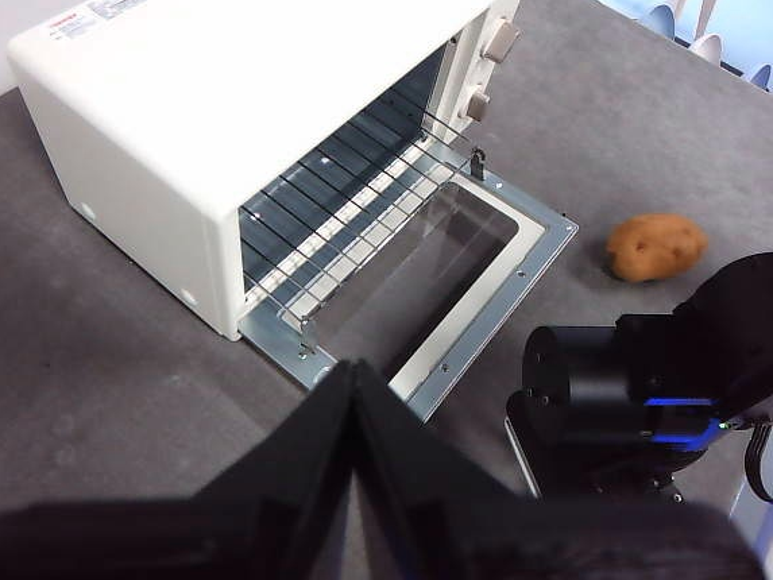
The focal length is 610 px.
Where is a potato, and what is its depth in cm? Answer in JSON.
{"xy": [653, 244], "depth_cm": 56.7}
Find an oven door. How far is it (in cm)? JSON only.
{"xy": [449, 270], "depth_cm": 59.1}
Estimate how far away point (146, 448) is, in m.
0.471
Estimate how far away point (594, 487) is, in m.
0.350
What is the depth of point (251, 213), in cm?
55.2
